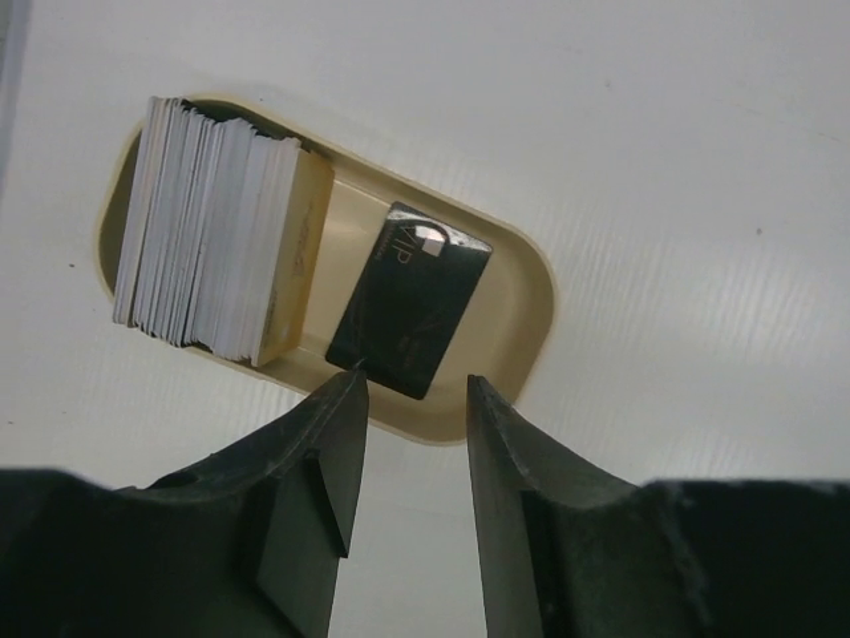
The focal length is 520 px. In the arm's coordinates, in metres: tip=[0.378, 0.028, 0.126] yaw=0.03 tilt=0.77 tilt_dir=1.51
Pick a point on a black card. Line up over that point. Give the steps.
Black card: pixel (409, 303)
Spot straight below the gripper: (404, 327)
Error right in the picture: about 0.003 m
Error up in the picture: about 0.013 m
Picture right, in the arm's axes = (cos(yaw), sin(yaw)) = (cos(0.03), sin(0.03)) = (1.000, 0.030)
Picture up, in the arm's axes = (-sin(yaw), cos(yaw)) = (-0.030, 1.000)
Move = error right * picture right + error up * picture up = 0.003 * (1.000, 0.030) + 0.013 * (-0.030, 1.000) = (0.003, 0.013) m
Goal = tip + move = (0.378, 0.028) + (0.003, 0.013) = (0.381, 0.041) m
Length of the move = sqrt(0.003^2 + 0.013^2) = 0.013 m
Lined up already (within 0.02 m)? 0.013 < 0.02, so yes
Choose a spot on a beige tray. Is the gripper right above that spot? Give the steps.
Beige tray: pixel (530, 314)
Spot straight below the gripper: (404, 327)
Error right in the picture: about 0.063 m
Error up in the picture: about 0.007 m
Picture right, in the arm's axes = (cos(yaw), sin(yaw)) = (cos(0.03), sin(0.03)) = (1.000, 0.030)
Picture up, in the arm's axes = (-sin(yaw), cos(yaw)) = (-0.030, 1.000)
Move = error right * picture right + error up * picture up = 0.063 * (1.000, 0.030) + 0.007 * (-0.030, 1.000) = (0.063, 0.009) m
Goal = tip + move = (0.378, 0.028) + (0.063, 0.009) = (0.441, 0.037) m
Length of the move = sqrt(0.063^2 + 0.009^2) = 0.064 m
Lined up (within 0.02 m)? 0.064 >= 0.02, so no
